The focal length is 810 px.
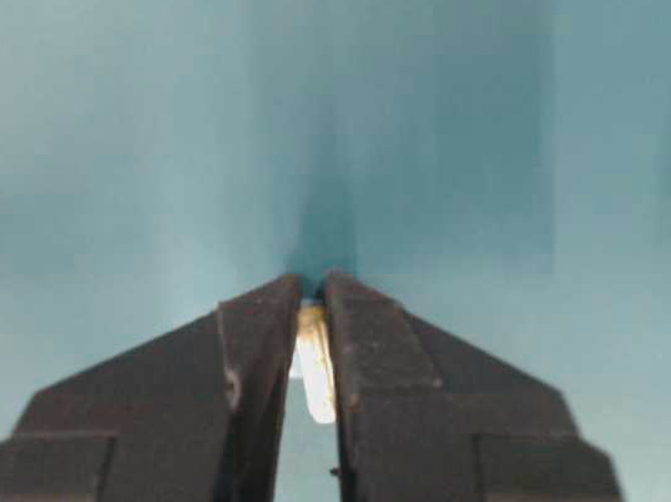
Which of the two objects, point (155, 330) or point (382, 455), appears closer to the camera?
point (382, 455)

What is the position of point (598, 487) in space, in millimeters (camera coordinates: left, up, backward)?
(-25, -23, -77)

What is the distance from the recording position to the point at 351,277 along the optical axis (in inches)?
5.82

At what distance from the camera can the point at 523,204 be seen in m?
0.155

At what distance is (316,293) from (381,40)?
4.9 centimetres

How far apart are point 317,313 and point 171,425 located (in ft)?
0.235

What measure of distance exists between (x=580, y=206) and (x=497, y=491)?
0.295 feet

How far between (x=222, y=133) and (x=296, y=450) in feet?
0.218

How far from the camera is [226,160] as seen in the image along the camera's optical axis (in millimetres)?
153

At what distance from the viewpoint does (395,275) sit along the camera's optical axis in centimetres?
15.8

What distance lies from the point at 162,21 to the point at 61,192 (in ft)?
0.123

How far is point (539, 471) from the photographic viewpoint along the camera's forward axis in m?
0.077

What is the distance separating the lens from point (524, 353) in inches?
6.39

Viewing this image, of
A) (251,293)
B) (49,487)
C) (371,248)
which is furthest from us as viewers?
(371,248)

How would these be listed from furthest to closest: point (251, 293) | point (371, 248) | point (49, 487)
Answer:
point (371, 248) > point (251, 293) > point (49, 487)

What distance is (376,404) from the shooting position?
0.288ft

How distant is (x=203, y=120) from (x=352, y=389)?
7.3 centimetres

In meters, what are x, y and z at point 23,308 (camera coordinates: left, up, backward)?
(0.062, -0.011, -0.159)

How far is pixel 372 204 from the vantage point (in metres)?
0.155

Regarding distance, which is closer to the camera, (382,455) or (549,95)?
(382,455)

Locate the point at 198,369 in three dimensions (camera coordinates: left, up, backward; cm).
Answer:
(1.7, -1.4, -9.9)

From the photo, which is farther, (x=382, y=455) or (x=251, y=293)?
(x=251, y=293)

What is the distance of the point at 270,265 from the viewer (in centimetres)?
15.8
